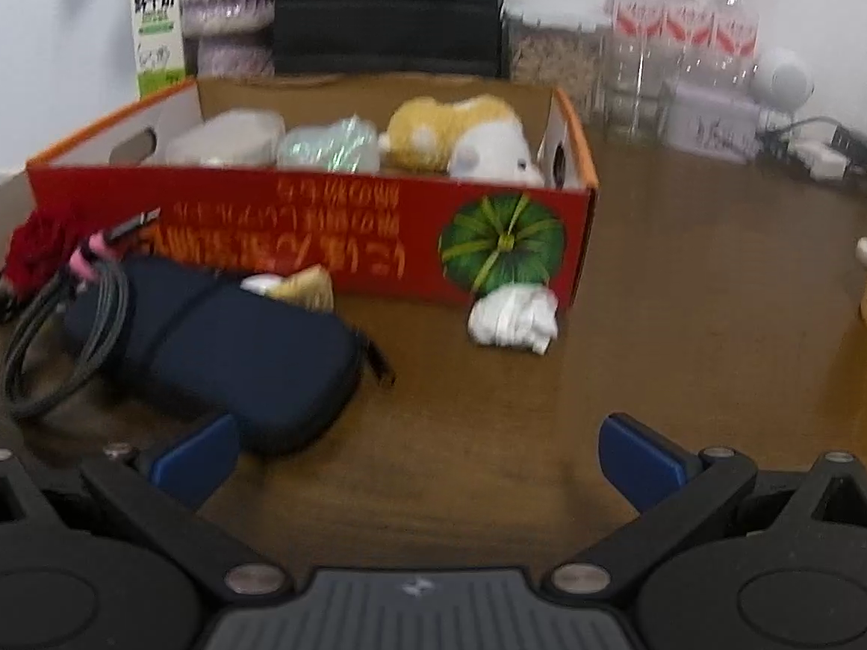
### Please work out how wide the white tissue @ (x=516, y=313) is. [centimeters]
4.0 centimeters

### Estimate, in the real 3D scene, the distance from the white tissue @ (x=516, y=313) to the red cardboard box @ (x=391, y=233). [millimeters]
70 millimeters

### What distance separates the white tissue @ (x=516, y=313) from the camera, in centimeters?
24.8 centimeters

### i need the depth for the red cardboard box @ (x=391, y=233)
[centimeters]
26.4 centimeters

